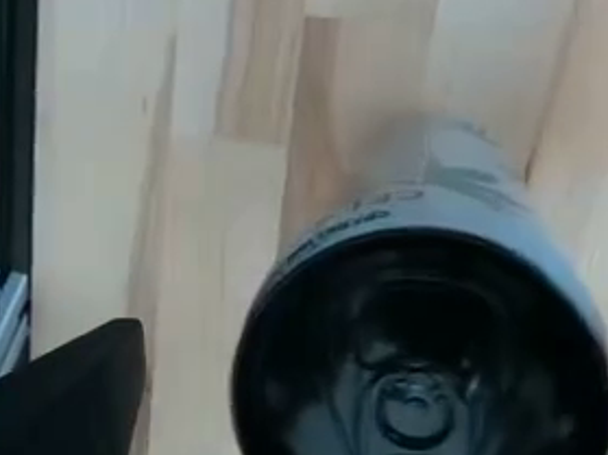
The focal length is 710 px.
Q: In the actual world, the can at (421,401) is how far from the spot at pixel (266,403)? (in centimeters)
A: 2.3 cm
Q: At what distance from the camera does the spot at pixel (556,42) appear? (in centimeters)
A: 24.0 cm
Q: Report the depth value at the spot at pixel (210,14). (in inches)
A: 10.3 in
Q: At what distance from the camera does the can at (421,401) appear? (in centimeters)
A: 10.0 cm
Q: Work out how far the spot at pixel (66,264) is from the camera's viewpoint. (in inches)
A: 11.8 in
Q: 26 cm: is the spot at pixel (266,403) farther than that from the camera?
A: nope
